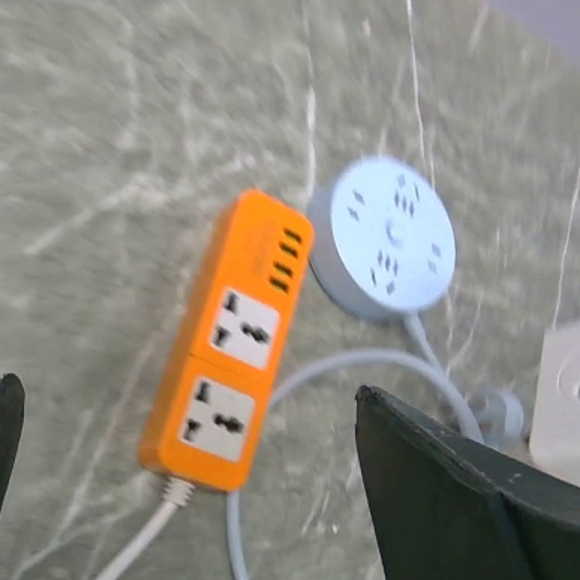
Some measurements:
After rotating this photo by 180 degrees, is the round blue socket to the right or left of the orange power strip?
left

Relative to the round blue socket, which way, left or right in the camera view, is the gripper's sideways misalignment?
left

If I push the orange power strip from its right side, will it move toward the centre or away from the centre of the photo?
away from the centre

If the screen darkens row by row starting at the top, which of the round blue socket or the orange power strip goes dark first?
the round blue socket

